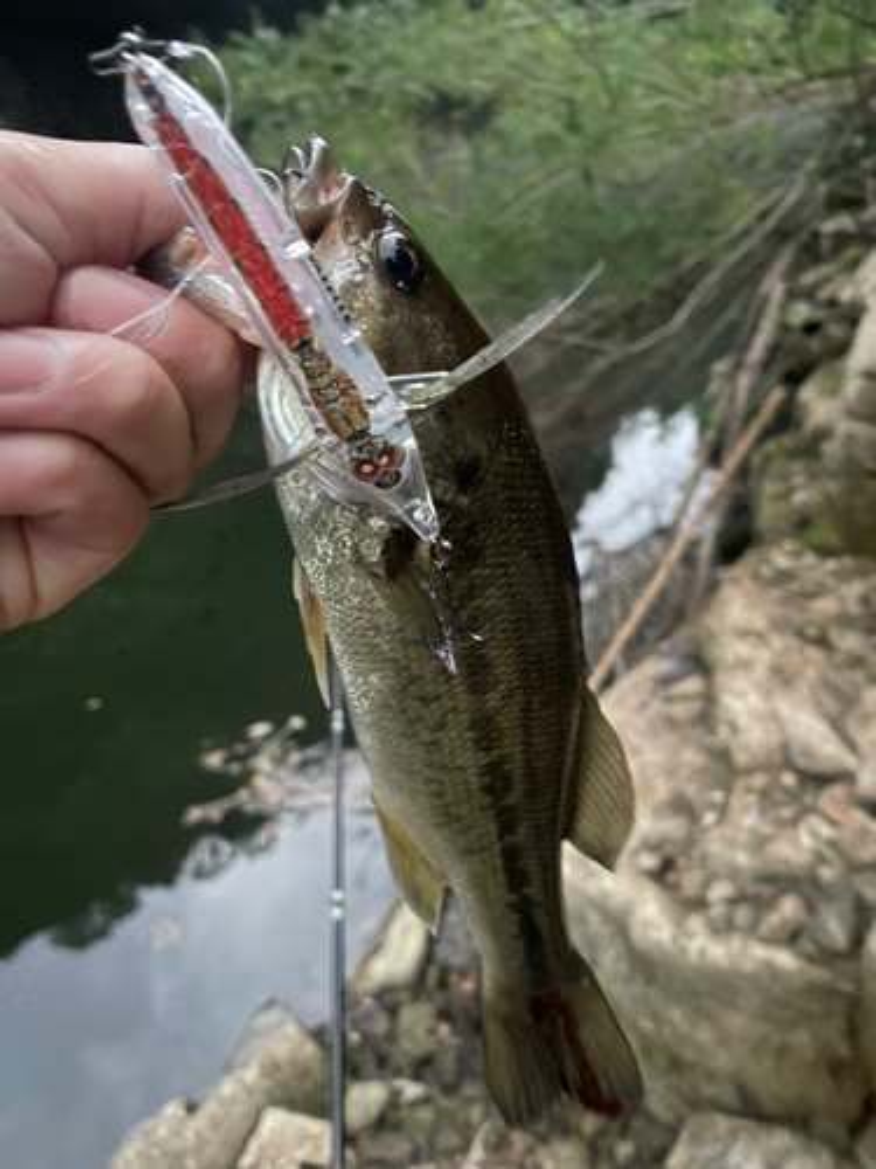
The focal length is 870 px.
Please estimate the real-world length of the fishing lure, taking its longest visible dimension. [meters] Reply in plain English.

0.087 meters end to end.

